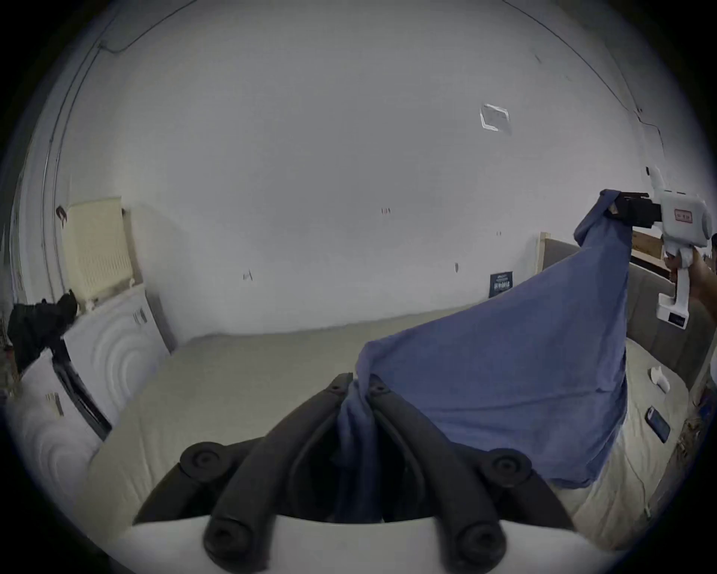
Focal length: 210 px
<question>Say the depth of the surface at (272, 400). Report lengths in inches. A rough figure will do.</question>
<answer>21 in, roughly.</answer>
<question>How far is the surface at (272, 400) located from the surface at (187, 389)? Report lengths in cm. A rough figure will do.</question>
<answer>Roughly 35 cm in a straight line.</answer>
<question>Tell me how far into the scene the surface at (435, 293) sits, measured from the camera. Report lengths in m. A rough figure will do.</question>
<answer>About 0.99 m.</answer>
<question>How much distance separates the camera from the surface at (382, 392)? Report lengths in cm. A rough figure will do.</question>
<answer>Roughly 9 cm from the viewpoint.</answer>
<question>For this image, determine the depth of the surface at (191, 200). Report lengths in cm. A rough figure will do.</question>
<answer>Roughly 73 cm from the viewpoint.</answer>
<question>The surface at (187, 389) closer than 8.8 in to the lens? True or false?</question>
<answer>false</answer>
